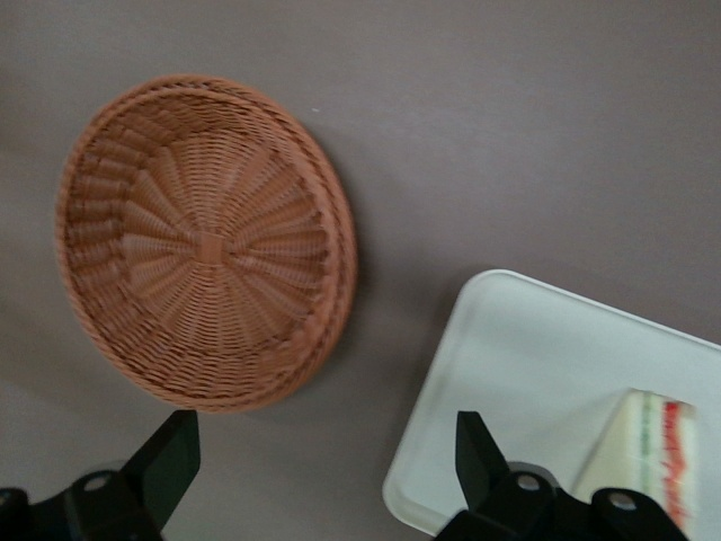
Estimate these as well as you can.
how far is pixel (x=310, y=427) from the tray located at (x=542, y=371) in real life
Report lengths in inches. Answer in a sentence. Answer: I get 9.0 inches.
depth from camera for the tray located at (x=542, y=371)
Report lengths in inches. Tell me briefly. Answer: Roughly 14.9 inches from the viewpoint.
what depth is the basket located at (x=203, y=242) at
Report lengths in inches. Tell me briefly. Answer: Close to 16.4 inches.
Which one is closer to the lens, pixel (x=145, y=455) or pixel (x=104, y=153), in this image? Answer in a sentence. Answer: The nearer one is pixel (x=145, y=455).
